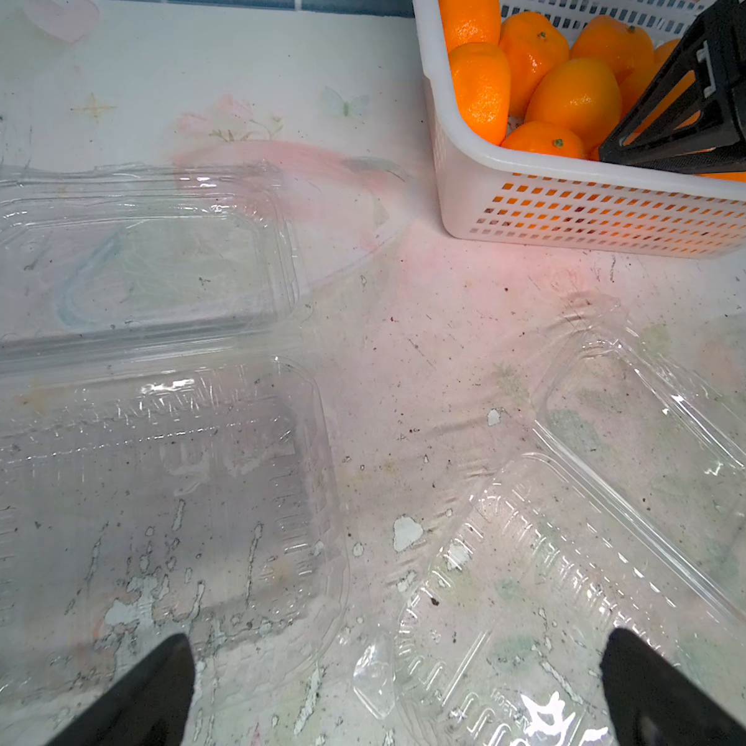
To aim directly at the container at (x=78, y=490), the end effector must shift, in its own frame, down.
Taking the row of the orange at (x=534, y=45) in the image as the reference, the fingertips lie below it.
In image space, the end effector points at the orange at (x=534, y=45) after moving up.
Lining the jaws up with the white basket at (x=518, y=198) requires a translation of 8.1 centimeters right and 7.3 centimeters up.
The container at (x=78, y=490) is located 22.6 centimeters from the end effector's fingertips.
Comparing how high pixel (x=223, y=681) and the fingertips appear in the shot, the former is lower.
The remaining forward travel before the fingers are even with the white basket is 24.9 centimeters.
